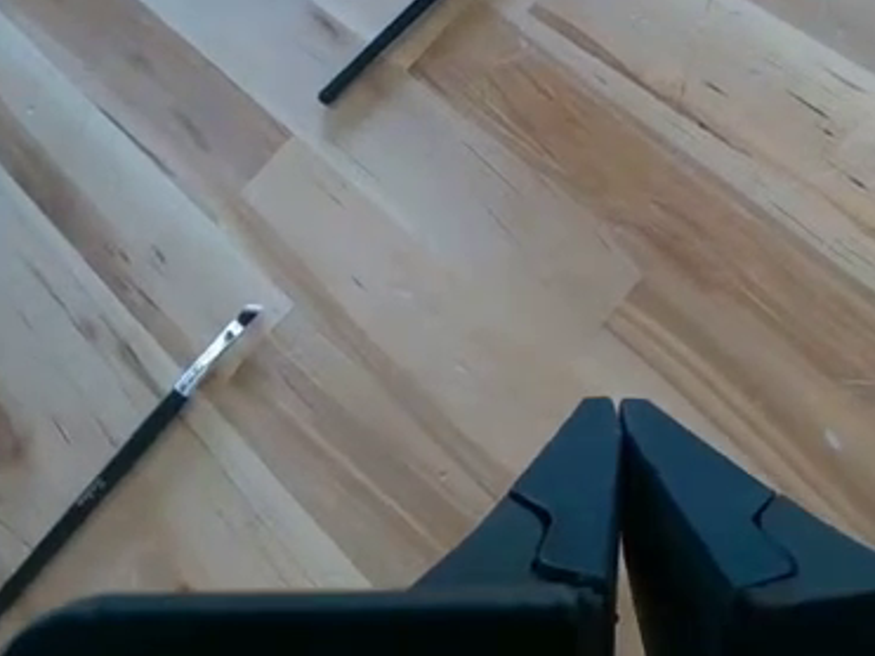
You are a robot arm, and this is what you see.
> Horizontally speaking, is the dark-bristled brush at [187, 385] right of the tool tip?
No
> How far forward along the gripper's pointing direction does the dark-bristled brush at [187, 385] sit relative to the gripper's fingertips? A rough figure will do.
5 inches
